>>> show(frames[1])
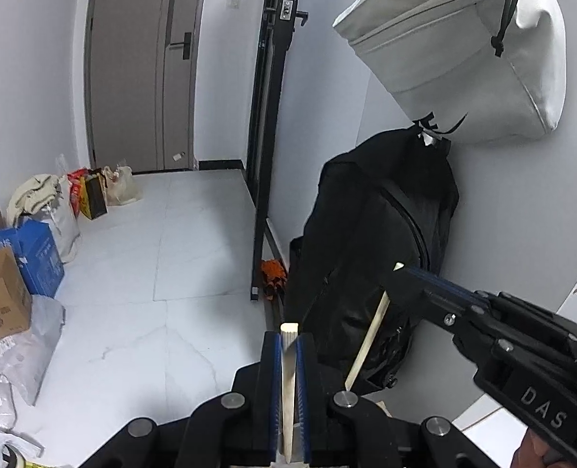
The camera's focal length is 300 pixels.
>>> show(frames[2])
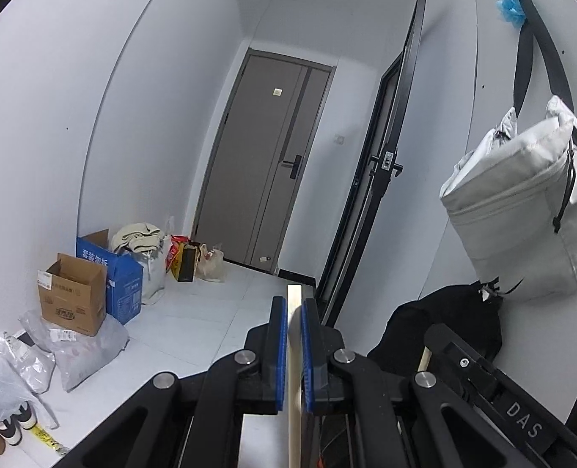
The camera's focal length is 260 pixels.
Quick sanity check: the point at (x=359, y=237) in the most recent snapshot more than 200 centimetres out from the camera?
No
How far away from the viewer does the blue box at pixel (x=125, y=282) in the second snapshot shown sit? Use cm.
98.5
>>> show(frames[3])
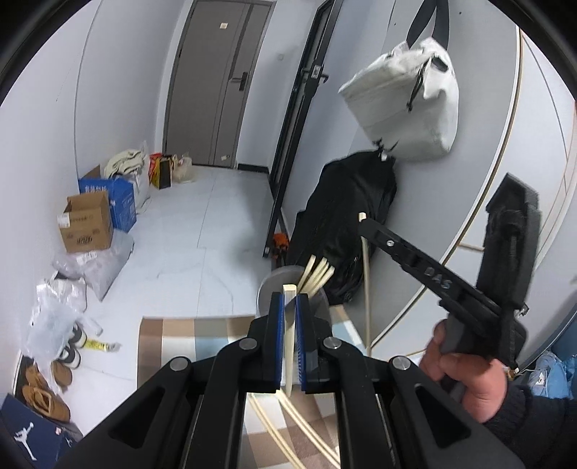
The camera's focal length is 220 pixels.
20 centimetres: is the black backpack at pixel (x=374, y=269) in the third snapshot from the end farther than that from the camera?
Yes
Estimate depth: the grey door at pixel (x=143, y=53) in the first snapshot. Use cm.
166.5
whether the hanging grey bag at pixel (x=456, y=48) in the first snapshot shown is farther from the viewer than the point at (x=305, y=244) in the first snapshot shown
No
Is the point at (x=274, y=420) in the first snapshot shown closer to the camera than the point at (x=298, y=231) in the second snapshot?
Yes
